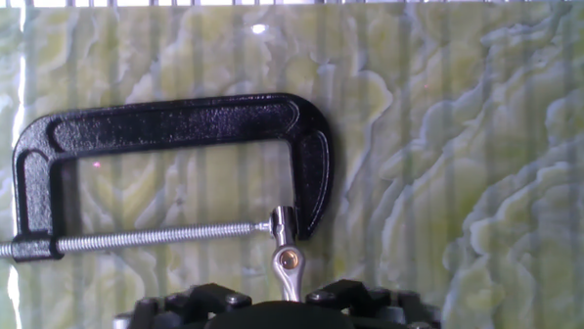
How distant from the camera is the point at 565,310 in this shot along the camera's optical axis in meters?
0.427

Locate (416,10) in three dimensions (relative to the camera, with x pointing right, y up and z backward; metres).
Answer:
(0.119, 0.148, -0.427)

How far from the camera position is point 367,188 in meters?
0.424

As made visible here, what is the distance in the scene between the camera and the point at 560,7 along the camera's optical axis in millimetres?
431

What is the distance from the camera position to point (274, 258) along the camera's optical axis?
35.0cm

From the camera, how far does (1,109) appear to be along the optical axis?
1.363 ft

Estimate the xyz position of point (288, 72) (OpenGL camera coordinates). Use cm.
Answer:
(-0.4, 8.8, -42.3)

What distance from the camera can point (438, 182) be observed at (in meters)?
0.426

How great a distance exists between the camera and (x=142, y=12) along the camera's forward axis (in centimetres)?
42.0

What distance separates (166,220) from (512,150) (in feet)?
1.105

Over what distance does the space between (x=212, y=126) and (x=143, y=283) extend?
162 millimetres

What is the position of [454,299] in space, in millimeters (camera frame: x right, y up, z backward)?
(155, -128, -425)

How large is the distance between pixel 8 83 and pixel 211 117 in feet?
0.646

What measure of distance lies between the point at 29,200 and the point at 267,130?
22.4cm

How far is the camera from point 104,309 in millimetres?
417

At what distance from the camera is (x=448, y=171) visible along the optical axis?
1.399 feet

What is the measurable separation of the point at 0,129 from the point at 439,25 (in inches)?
16.88

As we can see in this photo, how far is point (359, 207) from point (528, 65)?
21.2cm
